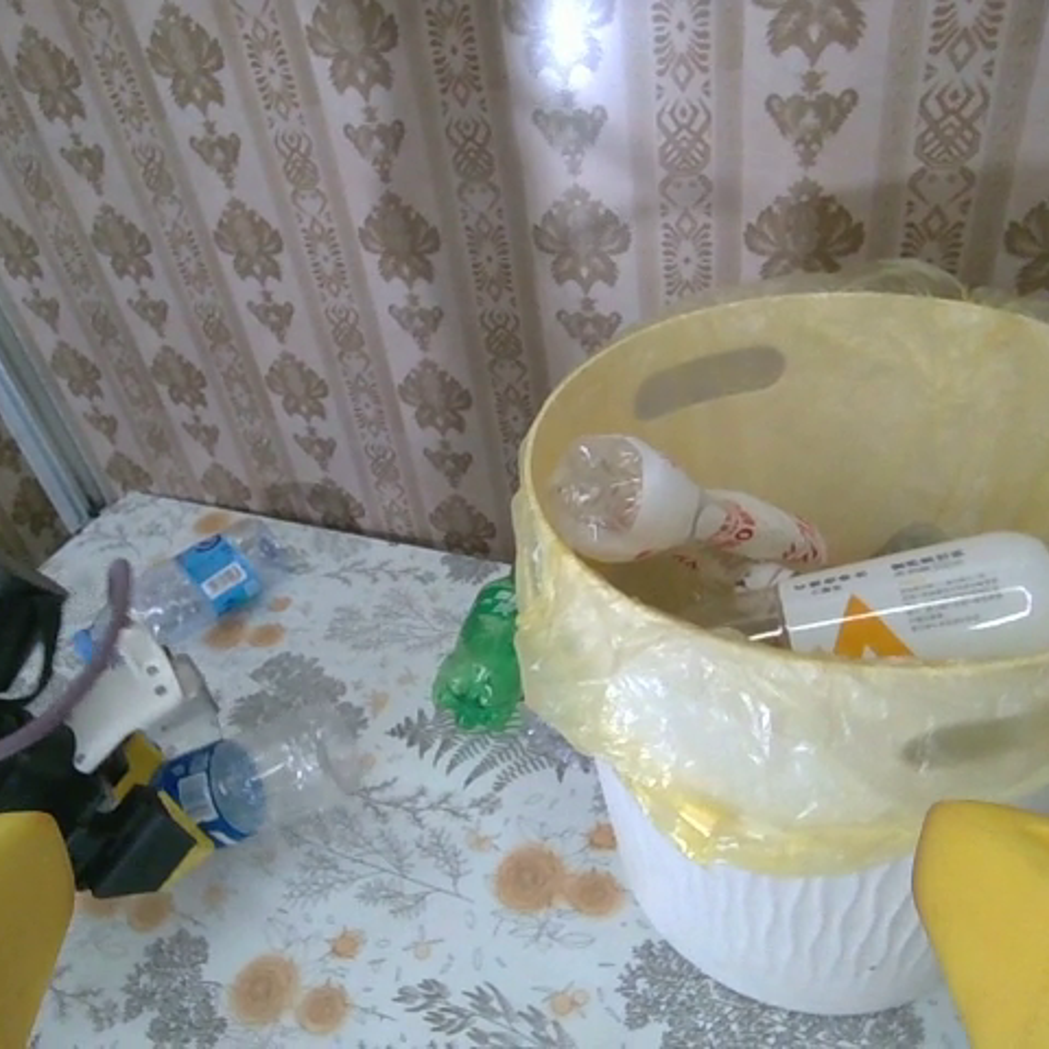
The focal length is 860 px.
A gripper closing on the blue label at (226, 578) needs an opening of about 4.7 centimeters.
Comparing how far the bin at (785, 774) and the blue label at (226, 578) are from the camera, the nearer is the bin.
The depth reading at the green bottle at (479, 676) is 60.9 centimeters.
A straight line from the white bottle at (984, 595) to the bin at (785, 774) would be 11.3 centimeters long.
